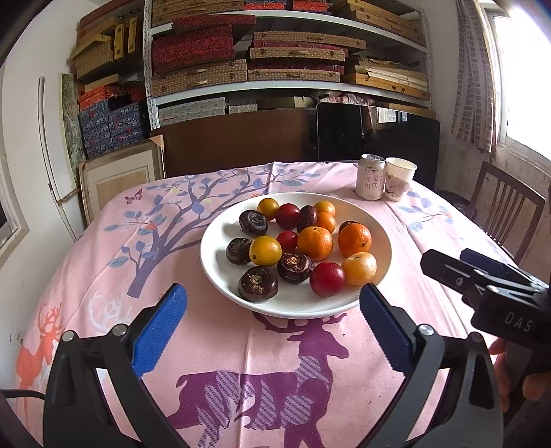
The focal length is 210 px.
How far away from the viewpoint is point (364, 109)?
0.975 meters

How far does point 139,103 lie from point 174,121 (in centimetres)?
29.3

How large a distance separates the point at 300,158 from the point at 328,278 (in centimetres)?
105.3

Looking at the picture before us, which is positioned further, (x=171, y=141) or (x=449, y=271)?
(x=171, y=141)

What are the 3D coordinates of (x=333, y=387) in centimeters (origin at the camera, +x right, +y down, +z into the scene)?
(5.4, 14.2, 14.1)

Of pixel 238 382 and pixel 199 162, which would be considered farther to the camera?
pixel 199 162

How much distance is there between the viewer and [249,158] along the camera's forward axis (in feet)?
3.679

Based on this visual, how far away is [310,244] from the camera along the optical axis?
0.252 m

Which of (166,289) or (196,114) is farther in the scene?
(196,114)

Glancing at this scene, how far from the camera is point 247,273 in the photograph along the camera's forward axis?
22.7 centimetres

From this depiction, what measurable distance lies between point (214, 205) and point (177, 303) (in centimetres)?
34.7

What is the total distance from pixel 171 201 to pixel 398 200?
51.2cm

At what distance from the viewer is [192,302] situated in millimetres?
227

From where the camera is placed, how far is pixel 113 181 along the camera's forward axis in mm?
972

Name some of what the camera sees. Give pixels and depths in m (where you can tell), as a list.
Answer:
- tablecloth-covered table (103, 276): 0.249 m
- wooden chair (506, 210)
- bright window (523, 69)

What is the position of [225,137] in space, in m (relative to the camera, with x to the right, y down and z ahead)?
(-0.258, -0.482, 1.058)

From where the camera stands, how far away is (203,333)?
0.633 ft

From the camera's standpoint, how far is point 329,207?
1.085 feet
